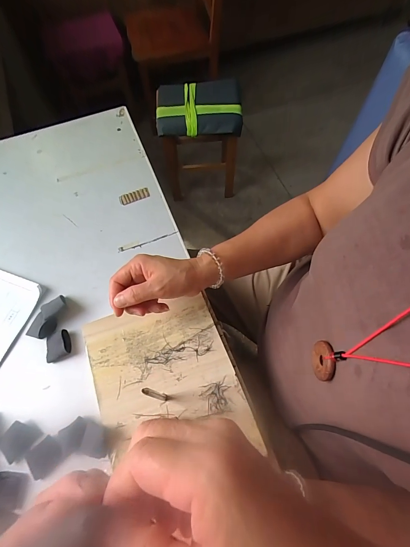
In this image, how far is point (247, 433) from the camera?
35.3cm

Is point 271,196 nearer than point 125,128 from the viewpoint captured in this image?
No

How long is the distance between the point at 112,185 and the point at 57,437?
1.423 feet

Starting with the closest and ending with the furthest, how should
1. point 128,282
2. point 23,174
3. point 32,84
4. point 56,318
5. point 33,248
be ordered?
point 128,282 < point 56,318 < point 33,248 < point 23,174 < point 32,84

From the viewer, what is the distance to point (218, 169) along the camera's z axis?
1299 mm

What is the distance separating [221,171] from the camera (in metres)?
1.301

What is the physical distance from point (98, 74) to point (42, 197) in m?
1.031

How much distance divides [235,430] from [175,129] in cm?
110.6

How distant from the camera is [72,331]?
429mm

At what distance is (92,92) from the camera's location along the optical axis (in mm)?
1349

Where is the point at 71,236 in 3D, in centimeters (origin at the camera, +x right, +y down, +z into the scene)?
(-24.2, -6.6, 50.0)

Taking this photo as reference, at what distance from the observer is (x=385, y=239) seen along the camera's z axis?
22.3 cm

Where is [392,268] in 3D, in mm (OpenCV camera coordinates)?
(147, -4, 217)

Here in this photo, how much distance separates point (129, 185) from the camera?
552mm

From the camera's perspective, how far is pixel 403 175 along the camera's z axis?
0.220 m

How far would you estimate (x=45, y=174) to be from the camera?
56.2cm

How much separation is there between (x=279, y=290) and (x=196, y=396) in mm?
218

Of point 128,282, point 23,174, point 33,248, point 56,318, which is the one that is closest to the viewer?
point 128,282

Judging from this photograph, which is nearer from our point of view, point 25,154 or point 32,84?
point 25,154

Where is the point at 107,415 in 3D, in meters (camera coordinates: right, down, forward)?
(-0.130, 0.188, 0.367)

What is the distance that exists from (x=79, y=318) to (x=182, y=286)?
0.670ft

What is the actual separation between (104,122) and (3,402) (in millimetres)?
567
